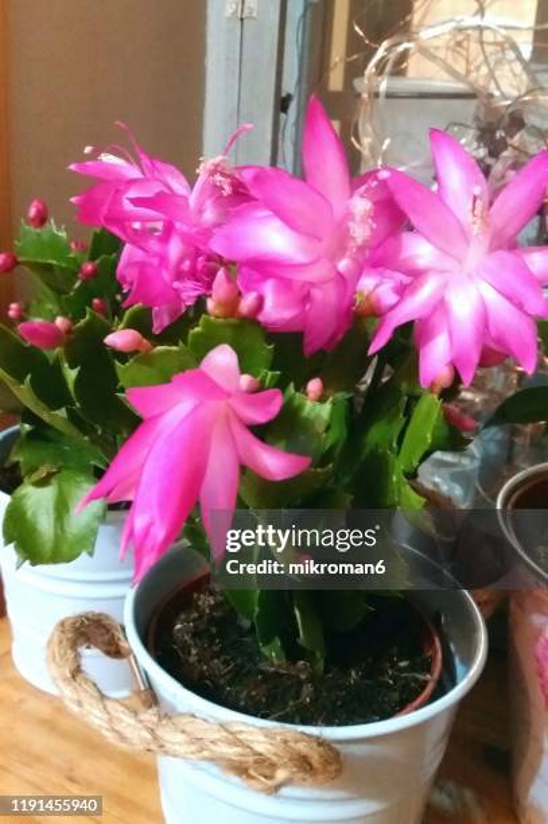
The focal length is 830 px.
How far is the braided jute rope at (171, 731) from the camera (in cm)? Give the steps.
Endpoints: (54, 627), (328, 783)
Actual span ≈ 15.6 cm
Apparent span = √((328 − 54)² + (783 − 627)²) = 315 px
Depth = focal length × actual span ÷ apparent span = 830 × 15.6 ÷ 315 = 41.1 cm
